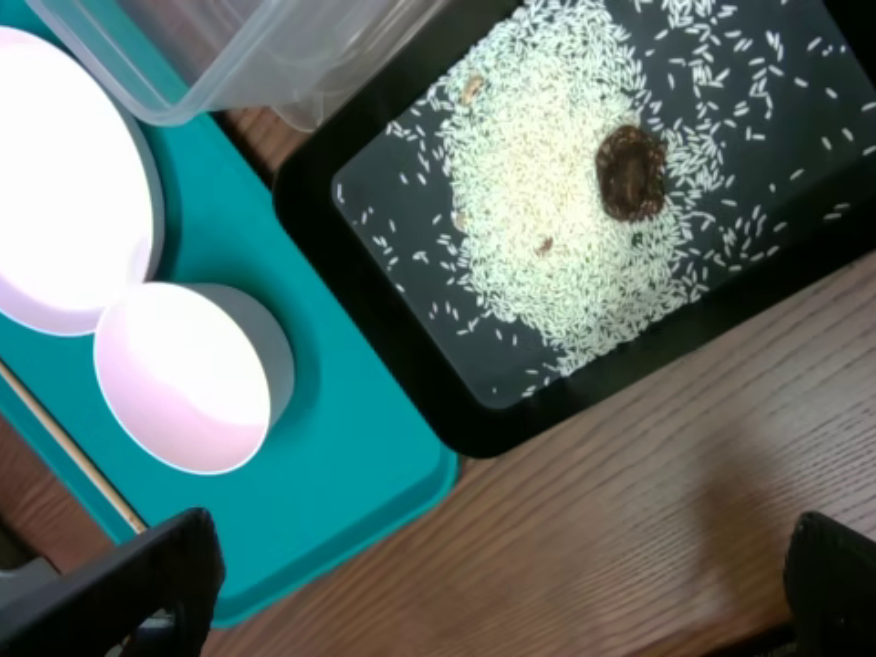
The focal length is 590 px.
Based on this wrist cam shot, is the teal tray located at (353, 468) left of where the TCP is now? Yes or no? Yes
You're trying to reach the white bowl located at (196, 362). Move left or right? left
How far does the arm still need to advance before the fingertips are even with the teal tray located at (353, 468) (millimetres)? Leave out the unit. 244
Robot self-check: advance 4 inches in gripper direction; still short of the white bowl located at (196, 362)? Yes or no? Yes
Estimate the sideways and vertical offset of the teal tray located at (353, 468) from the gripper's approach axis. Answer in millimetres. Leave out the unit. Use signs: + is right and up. [-99, -177]
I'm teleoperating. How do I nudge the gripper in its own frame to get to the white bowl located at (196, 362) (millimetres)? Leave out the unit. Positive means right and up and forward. [-200, -110, 267]
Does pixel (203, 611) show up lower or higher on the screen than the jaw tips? Lower
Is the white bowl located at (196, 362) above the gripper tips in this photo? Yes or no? Yes
